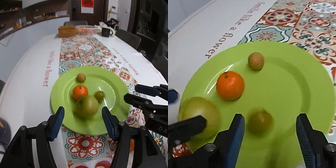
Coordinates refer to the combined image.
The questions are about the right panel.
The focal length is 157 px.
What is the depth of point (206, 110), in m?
0.163
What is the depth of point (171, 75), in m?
0.284
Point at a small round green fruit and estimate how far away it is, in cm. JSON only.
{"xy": [260, 121], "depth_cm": 16.9}
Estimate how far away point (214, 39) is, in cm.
35.0
